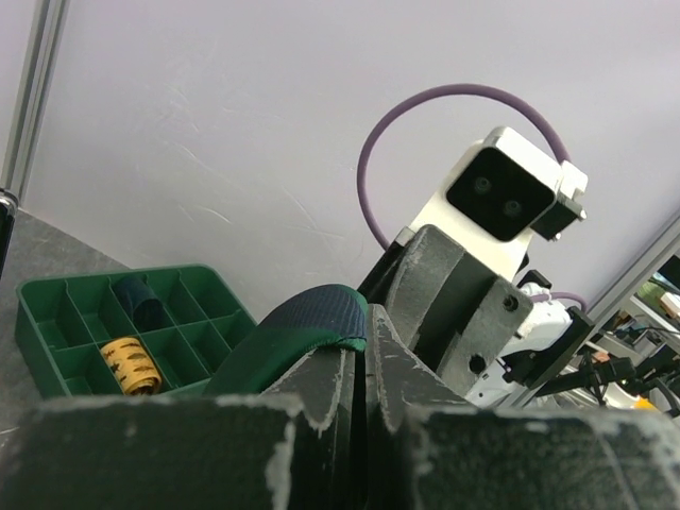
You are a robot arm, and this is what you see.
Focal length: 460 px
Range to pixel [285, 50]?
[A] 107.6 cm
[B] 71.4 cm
[B]
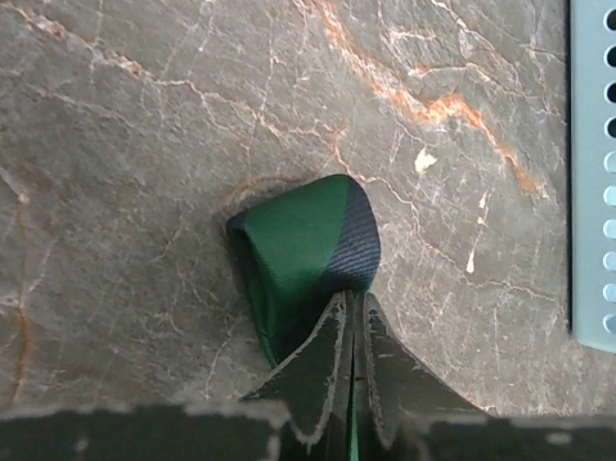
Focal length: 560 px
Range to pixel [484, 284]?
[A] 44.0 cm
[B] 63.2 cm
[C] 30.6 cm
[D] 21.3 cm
[D]
